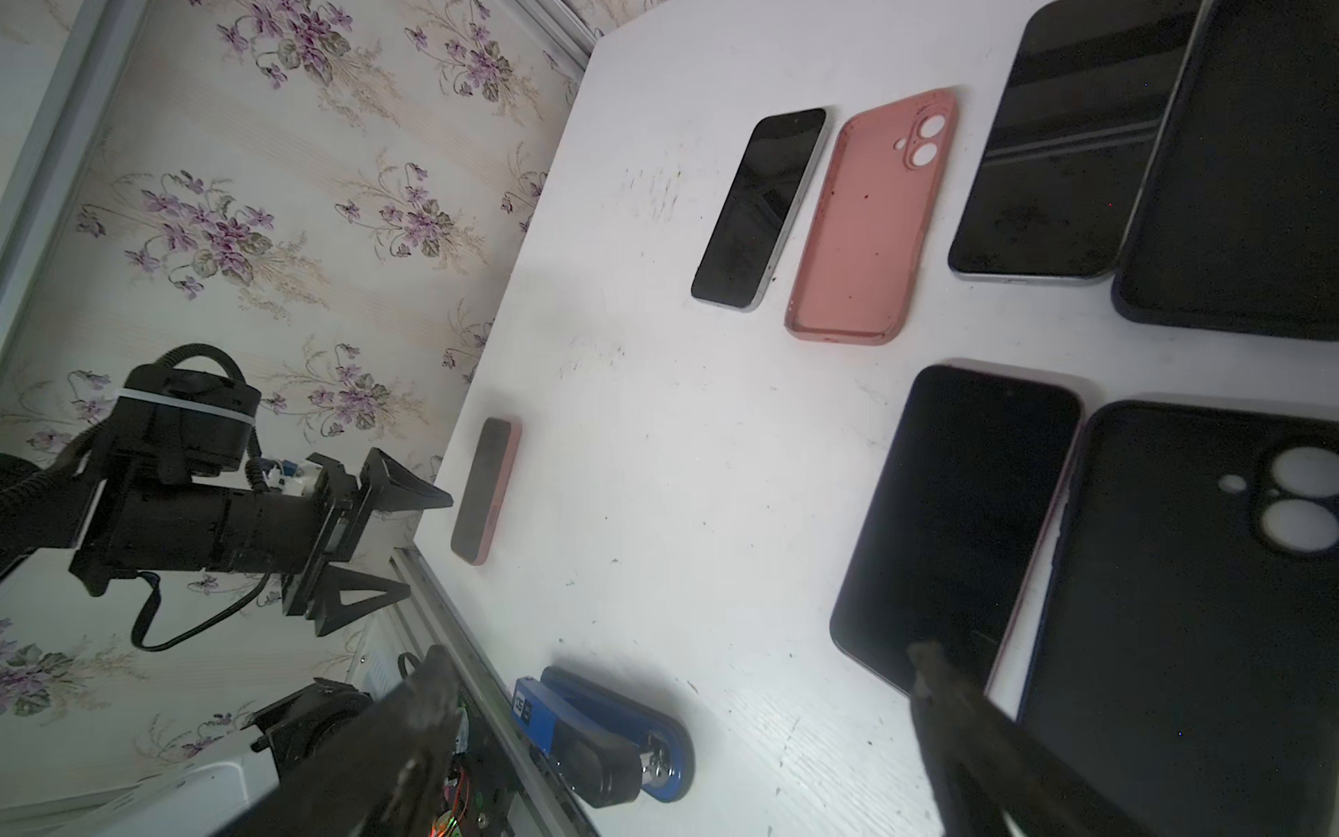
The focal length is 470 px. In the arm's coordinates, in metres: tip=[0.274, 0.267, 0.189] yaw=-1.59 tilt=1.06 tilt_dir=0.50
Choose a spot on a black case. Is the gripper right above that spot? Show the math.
Black case: at (1183, 681)
Spot straight below the gripper: (923, 645)
Error right in the picture: about 0.083 m
Error up in the picture: about -0.009 m
Picture right, in the arm's axes = (cos(yaw), sin(yaw)) = (cos(-1.59), sin(-1.59)) = (-0.019, -1.000)
Picture up, in the arm's axes = (-sin(yaw), cos(yaw)) = (1.000, -0.019)
Move = error right * picture right + error up * picture up = 0.083 * (-0.019, -1.000) + (-0.009) * (1.000, -0.019) = (-0.011, -0.083) m
Goal = tip + move = (0.274, 0.267) + (-0.011, -0.083) = (0.263, 0.184) m
Distance to move = sqrt((-0.011)^2 + (-0.083)^2) = 0.084 m
Lined up (within 0.02 m)? 0.084 >= 0.02, so no
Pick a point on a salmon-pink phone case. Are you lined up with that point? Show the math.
Salmon-pink phone case: at (881, 184)
Spot straight below the gripper: (923, 645)
Error right in the picture: about 0.022 m, ignoring height (the point only appears left of the landing spot because of the viewpoint)
Error up in the picture: about 0.252 m
Picture right, in the arm's axes = (cos(yaw), sin(yaw)) = (cos(-1.59), sin(-1.59)) = (-0.019, -1.000)
Picture up, in the arm's axes = (-sin(yaw), cos(yaw)) = (1.000, -0.019)
Move = error right * picture right + error up * picture up = 0.022 * (-0.019, -1.000) + 0.252 * (1.000, -0.019) = (0.252, -0.027) m
Goal = tip + move = (0.274, 0.267) + (0.252, -0.027) = (0.526, 0.240) m
Distance to move = sqrt(0.252^2 + (-0.027)^2) = 0.253 m
Lined up (within 0.02 m)? 0.253 >= 0.02, so no
